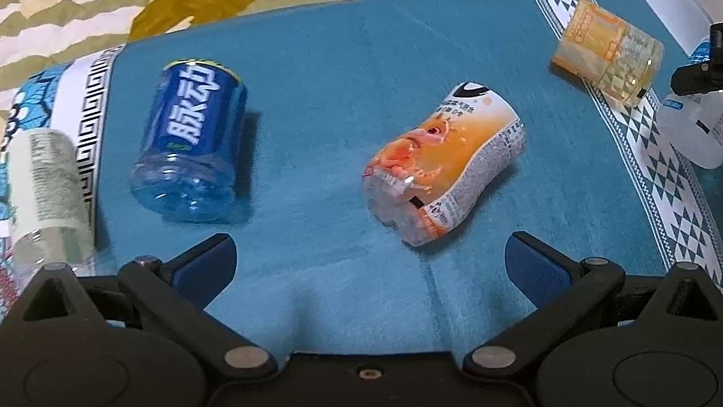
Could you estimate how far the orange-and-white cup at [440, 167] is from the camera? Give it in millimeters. About 207 millimeters from the camera.
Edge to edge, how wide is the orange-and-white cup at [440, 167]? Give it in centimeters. Probably around 5.1 centimeters.
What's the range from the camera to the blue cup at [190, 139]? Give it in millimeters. Approximately 217 millimeters.
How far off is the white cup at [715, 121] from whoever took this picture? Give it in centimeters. Approximately 20.0 centimeters.
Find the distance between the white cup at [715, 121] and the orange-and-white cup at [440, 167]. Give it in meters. Roughly 0.188 meters in a straight line.
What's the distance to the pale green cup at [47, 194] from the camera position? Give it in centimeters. I'd estimate 20.2 centimeters.
